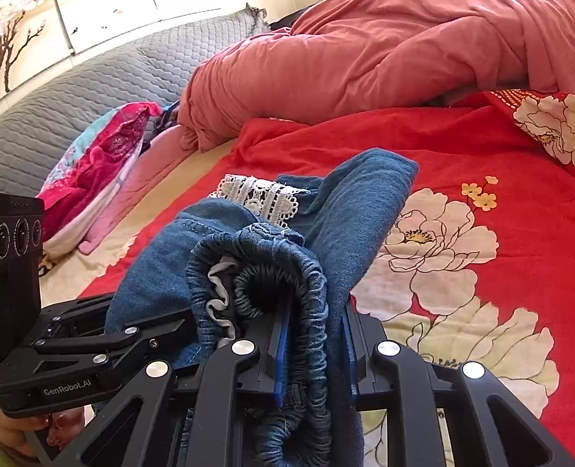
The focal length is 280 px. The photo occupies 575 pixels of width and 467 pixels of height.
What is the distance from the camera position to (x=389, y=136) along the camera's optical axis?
0.387 metres

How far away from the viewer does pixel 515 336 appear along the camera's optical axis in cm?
14.0

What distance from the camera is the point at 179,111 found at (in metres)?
0.845

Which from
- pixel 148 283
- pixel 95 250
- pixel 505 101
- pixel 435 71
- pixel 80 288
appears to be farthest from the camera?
pixel 95 250

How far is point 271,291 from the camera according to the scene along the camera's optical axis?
0.110 meters

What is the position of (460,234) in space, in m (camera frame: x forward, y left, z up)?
(0.230, -0.162, -0.002)

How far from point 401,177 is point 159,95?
1.339 meters

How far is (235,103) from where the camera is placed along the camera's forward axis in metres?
0.646

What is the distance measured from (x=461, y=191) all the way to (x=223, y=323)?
0.284 m

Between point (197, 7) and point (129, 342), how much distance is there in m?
2.068

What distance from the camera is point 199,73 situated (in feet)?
2.303

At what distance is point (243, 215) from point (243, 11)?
2.163 metres

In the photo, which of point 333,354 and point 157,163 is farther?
point 157,163

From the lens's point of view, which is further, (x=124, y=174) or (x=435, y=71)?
(x=124, y=174)

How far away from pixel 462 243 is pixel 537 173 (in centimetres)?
15.3

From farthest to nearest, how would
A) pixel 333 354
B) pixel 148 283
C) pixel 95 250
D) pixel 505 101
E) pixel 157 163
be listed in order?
pixel 157 163, pixel 95 250, pixel 505 101, pixel 148 283, pixel 333 354

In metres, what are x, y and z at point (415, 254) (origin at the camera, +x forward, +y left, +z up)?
(0.238, -0.116, -0.020)

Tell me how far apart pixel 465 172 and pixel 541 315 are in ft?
0.680

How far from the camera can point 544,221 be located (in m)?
0.188

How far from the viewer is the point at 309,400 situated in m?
0.091

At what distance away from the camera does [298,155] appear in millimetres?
477

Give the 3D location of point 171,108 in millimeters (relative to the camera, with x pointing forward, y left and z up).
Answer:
(1072, 519, 534)

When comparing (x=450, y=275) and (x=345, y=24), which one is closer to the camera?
(x=450, y=275)
